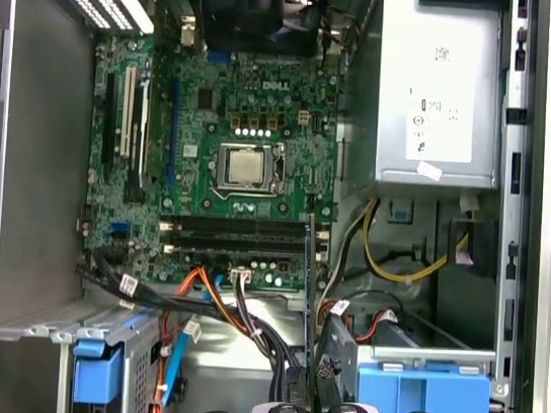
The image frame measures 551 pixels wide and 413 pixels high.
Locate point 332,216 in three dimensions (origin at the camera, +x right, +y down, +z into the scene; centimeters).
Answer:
(5.8, 1.0, 40.6)

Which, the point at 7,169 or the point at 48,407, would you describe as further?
the point at 48,407

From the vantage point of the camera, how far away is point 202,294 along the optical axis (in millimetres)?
373

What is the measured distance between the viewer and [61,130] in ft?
1.179

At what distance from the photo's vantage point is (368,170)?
0.924ft

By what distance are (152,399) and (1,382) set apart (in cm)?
10.7

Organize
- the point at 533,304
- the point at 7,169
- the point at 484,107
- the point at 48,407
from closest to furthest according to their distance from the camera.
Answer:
the point at 533,304 < the point at 484,107 < the point at 7,169 < the point at 48,407

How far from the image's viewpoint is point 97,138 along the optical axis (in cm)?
40.5

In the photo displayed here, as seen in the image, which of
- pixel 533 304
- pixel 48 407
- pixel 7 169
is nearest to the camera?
pixel 533 304

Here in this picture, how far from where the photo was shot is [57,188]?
0.356 metres

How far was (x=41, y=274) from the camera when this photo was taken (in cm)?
33.4

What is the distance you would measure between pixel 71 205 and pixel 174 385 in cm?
19.3

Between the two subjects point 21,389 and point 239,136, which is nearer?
point 21,389

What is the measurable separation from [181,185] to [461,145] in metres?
0.258

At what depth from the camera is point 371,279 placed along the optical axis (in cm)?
40.5

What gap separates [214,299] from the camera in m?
0.345

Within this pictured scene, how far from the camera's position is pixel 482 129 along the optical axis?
0.259m

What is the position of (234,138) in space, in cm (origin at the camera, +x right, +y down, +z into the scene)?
(-4.1, -6.7, 40.3)

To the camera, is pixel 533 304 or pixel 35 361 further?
pixel 35 361

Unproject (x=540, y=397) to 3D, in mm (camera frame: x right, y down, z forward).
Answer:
(162, 116, 233)

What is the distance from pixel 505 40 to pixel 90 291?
41.4cm

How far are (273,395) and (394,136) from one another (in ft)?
0.677

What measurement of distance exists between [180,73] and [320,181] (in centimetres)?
17.7
